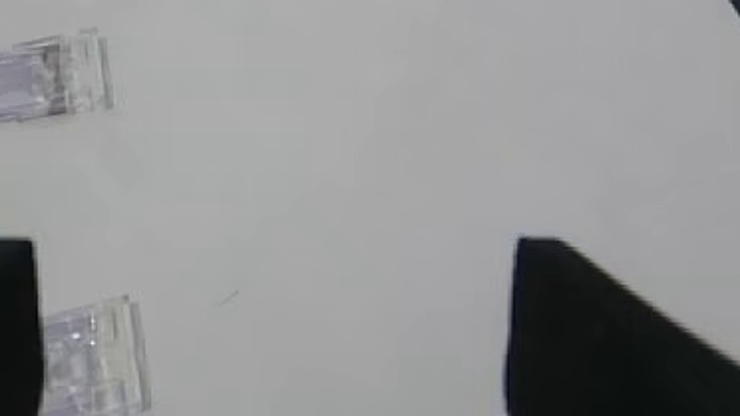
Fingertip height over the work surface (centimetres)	20.6
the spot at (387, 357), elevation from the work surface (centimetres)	0.0
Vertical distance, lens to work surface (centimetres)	32.0
